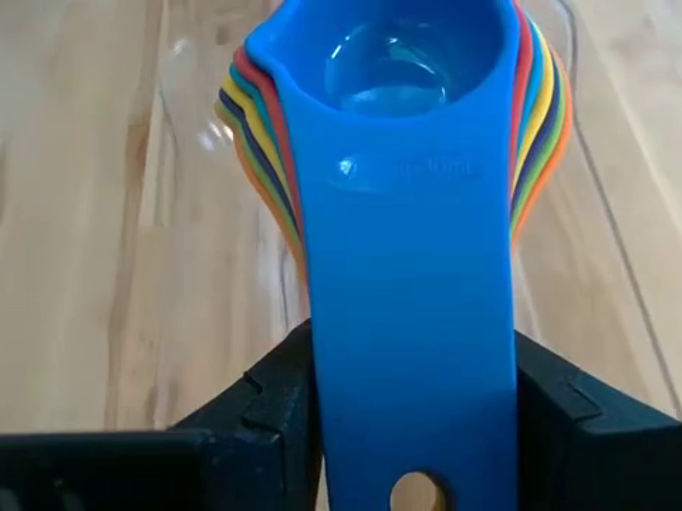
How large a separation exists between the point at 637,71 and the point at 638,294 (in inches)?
6.30

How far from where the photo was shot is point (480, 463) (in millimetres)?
73

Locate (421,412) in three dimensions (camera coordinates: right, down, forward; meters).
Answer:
(0.013, 0.025, 0.074)

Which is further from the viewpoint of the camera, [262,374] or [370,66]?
[370,66]

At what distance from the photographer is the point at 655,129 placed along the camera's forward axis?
0.28 meters

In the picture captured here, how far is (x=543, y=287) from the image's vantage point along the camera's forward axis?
0.24 meters

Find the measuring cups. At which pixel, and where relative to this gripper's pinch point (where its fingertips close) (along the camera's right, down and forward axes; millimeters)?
[388,128], offset (-6, -40, -32)

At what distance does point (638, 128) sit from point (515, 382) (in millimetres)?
277

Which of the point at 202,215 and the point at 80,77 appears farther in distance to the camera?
the point at 80,77

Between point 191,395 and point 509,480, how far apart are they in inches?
7.96

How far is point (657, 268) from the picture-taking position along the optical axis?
9.53 inches

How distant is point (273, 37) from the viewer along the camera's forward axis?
86 millimetres

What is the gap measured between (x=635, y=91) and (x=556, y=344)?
18.2 cm

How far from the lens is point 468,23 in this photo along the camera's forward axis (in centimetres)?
8.6

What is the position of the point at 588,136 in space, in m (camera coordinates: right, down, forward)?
(0.155, -0.074, 0.282)

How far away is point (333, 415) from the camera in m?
0.07

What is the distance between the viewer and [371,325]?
7.4 cm

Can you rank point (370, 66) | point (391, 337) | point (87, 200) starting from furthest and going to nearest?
1. point (87, 200)
2. point (370, 66)
3. point (391, 337)
